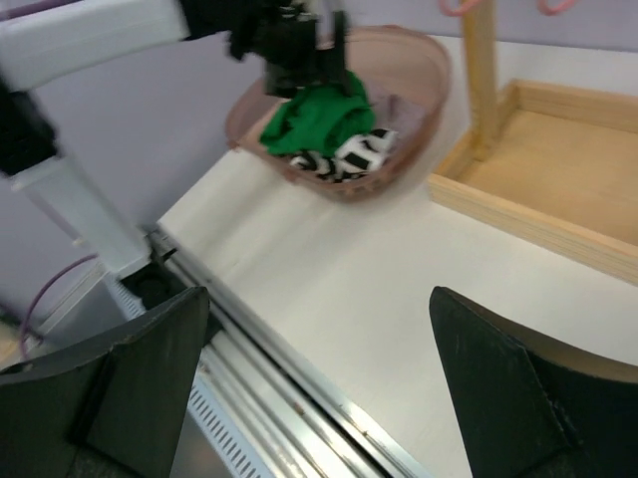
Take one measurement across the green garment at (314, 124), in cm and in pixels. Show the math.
Physical size ≈ 19.0 cm
Opposite edges: (271, 153), (365, 91)
Size in pixels = sqrt((365 - 271)^2 + (153 - 91)^2) = 113 px
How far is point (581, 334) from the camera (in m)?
0.43
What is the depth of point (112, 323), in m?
0.74
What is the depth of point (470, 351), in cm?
11.1
